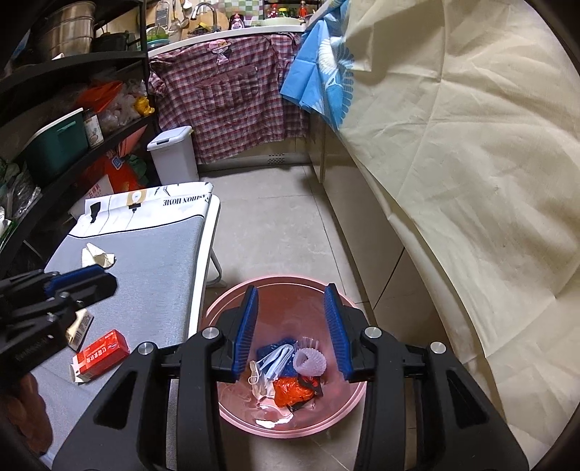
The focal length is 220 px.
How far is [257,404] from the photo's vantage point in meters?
0.399

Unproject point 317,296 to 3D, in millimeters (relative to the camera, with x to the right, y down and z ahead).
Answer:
(46, 97, 358)

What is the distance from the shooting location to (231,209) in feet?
3.227

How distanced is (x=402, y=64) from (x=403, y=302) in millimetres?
371

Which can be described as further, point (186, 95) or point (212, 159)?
point (212, 159)

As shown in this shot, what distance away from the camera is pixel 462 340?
0.125 metres

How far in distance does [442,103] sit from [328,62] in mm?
421

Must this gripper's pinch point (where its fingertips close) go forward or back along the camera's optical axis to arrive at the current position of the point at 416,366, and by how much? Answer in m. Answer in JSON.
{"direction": "back", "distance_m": 0.070}

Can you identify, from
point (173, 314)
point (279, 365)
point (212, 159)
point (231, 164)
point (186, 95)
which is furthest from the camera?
point (231, 164)

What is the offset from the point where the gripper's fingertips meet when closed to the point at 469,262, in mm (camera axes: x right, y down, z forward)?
(141, -17, 4)

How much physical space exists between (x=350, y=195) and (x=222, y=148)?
0.821 metres

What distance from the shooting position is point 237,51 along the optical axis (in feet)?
2.520

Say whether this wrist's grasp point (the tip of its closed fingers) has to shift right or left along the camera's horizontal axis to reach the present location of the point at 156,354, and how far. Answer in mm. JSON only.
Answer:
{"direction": "left", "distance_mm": 47}

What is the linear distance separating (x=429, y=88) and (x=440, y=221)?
14.4cm

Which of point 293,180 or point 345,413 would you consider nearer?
point 345,413

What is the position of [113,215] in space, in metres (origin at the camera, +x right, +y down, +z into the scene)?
(-0.455, -0.056, 0.439)

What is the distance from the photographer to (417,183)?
204 mm

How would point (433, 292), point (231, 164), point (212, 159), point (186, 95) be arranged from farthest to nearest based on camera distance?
point (231, 164), point (212, 159), point (186, 95), point (433, 292)

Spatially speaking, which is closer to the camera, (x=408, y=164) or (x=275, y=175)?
(x=408, y=164)

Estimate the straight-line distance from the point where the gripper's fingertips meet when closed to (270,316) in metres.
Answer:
0.301

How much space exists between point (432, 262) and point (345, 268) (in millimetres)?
554

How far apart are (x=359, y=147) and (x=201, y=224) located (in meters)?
0.311

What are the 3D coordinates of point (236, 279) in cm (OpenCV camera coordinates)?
(-17.3, 13.5, 70.4)

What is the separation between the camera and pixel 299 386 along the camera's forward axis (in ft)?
1.226

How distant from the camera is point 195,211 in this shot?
0.426m

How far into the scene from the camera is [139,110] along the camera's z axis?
81.8 cm

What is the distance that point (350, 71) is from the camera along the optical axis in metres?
0.297
